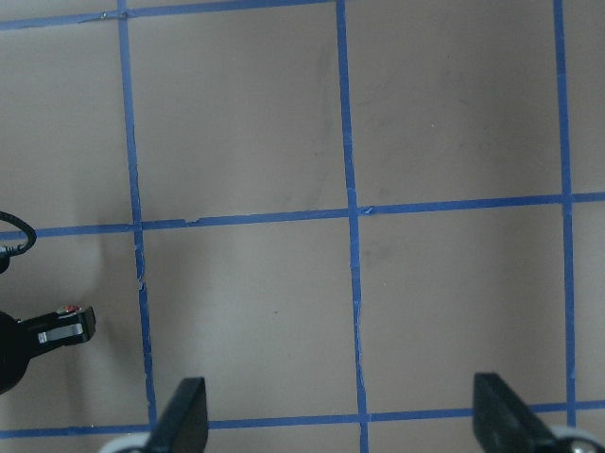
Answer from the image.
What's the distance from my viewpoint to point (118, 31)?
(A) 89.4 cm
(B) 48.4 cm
(B)
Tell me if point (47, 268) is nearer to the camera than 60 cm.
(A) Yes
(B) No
(A)
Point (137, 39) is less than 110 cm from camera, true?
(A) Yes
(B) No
(A)
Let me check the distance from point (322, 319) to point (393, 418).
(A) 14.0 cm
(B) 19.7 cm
(A)
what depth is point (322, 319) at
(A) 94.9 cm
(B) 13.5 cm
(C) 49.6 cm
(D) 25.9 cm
(C)
